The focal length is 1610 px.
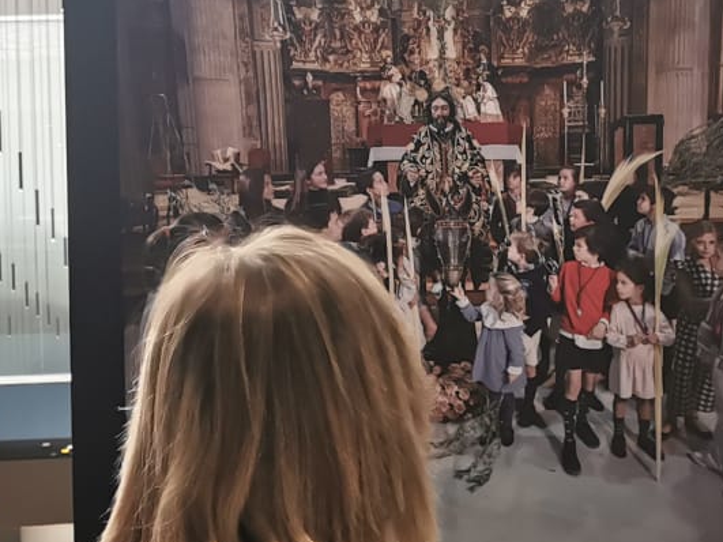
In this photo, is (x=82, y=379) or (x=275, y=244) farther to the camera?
(x=82, y=379)

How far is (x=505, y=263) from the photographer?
2.28 meters

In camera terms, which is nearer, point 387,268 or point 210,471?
point 210,471

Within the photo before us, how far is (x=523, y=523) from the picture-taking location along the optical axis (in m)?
2.27

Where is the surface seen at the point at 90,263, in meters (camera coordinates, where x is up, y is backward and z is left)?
(0.01, -2.21, 0.37)

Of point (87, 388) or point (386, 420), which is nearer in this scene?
point (386, 420)

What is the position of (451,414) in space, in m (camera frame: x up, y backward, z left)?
(-0.21, -2.28, -0.13)

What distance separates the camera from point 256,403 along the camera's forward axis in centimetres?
114

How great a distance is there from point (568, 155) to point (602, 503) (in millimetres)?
500

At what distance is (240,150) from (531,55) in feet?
1.44

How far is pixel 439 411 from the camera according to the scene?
7.51ft

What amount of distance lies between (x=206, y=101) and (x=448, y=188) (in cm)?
36

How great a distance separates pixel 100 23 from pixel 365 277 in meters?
1.16

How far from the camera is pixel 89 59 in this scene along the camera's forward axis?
2.25 m

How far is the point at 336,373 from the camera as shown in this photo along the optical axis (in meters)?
1.15

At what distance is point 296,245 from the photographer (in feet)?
3.96

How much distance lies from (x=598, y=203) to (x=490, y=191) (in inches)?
6.1

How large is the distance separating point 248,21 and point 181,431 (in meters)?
1.24

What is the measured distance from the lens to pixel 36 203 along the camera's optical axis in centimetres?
1313

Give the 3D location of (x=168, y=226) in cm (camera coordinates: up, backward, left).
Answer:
(6, -223, 26)

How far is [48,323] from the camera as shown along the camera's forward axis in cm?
1379
